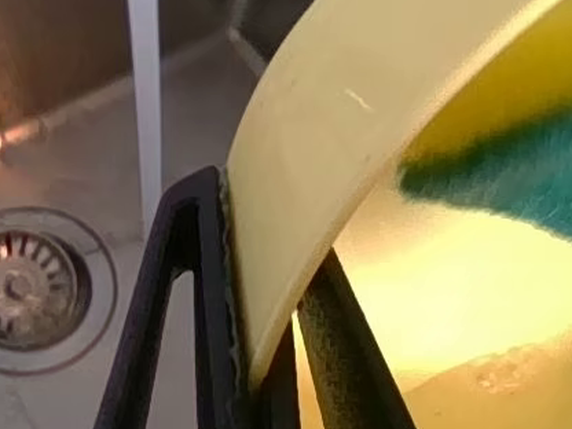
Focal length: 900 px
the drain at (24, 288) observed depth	0.582 meters
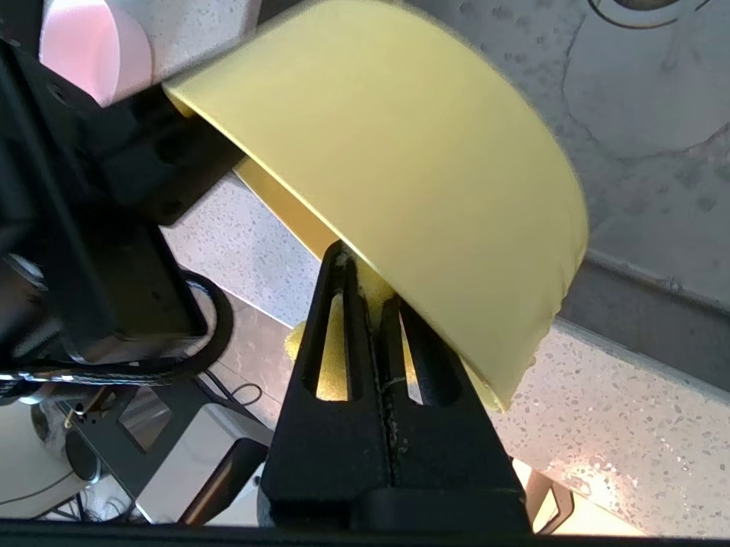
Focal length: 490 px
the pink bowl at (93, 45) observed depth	0.466 meters
